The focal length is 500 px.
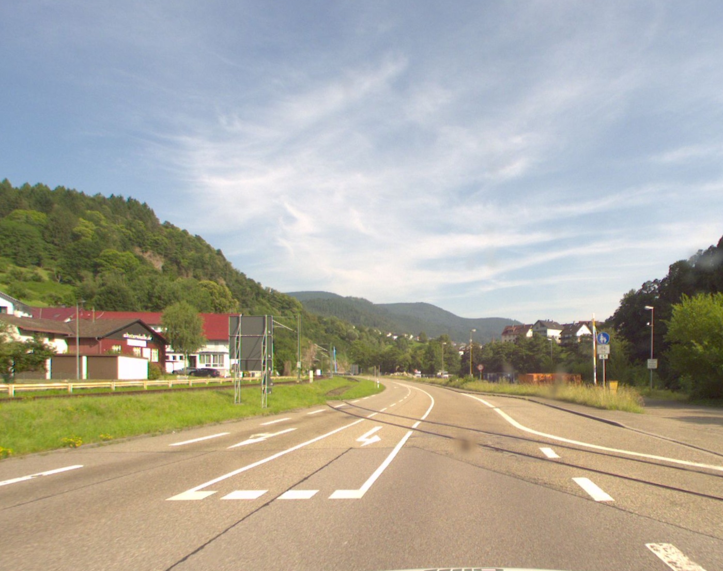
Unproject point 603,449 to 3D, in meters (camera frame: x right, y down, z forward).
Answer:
(4.88, 3.22, 9.09)

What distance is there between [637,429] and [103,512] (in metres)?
12.5

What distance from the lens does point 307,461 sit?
9.03 meters

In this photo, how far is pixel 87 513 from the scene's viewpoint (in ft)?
19.4

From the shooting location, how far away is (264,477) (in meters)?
7.55

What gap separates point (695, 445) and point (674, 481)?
167 inches

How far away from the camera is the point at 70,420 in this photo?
15.3 meters

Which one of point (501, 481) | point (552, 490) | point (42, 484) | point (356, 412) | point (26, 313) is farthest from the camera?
point (26, 313)

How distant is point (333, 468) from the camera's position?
26.3 ft

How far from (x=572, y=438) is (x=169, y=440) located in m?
10.4

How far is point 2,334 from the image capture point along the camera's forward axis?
120 ft

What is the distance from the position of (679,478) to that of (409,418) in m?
12.7

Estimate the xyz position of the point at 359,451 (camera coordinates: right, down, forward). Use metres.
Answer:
(-0.01, 3.34, 10.04)

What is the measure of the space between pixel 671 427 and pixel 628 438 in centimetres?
285

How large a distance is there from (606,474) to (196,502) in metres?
5.61

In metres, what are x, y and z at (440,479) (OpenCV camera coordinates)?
(1.12, 2.72, 6.76)

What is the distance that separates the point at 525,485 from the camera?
6.02 meters

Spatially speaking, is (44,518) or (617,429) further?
(617,429)

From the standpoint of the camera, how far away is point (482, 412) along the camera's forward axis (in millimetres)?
20693

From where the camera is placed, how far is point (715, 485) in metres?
5.69

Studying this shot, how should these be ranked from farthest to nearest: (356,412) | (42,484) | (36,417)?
(356,412) → (36,417) → (42,484)

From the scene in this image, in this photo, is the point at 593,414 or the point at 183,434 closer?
the point at 183,434
